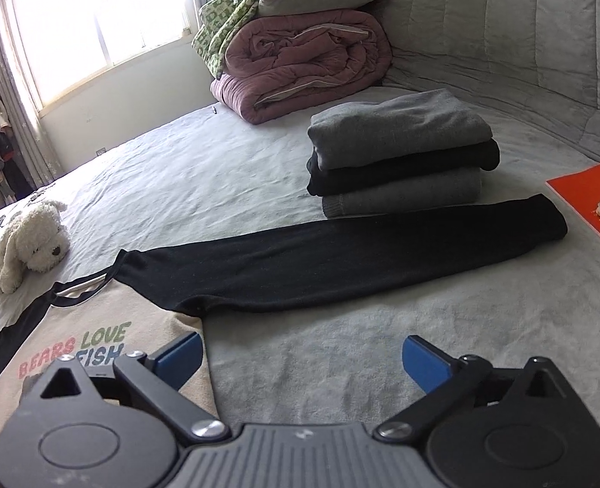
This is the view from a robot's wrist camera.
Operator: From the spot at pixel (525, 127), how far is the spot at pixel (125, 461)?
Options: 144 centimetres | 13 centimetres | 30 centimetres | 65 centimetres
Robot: 65 centimetres
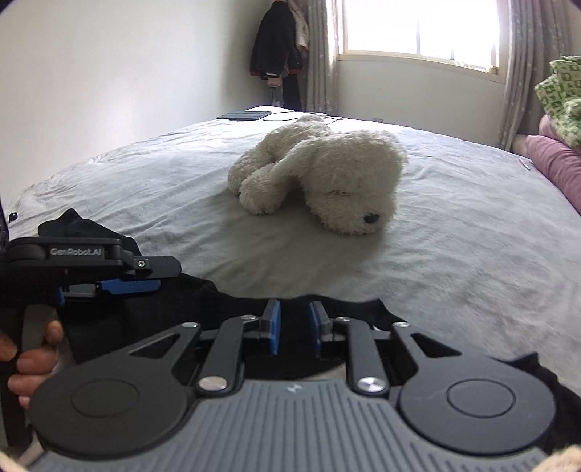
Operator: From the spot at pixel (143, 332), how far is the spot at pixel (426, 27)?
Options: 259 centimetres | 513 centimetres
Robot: 259 centimetres
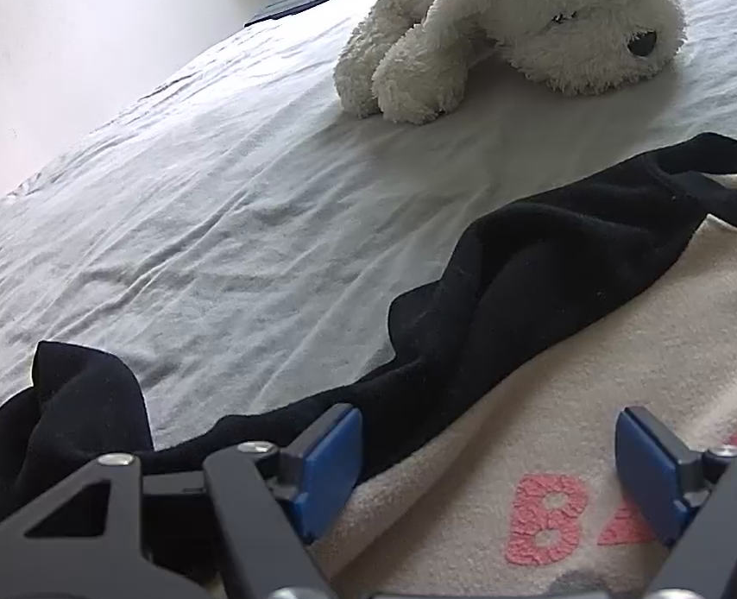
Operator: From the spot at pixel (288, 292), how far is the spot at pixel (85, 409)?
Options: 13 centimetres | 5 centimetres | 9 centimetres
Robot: 13 centimetres
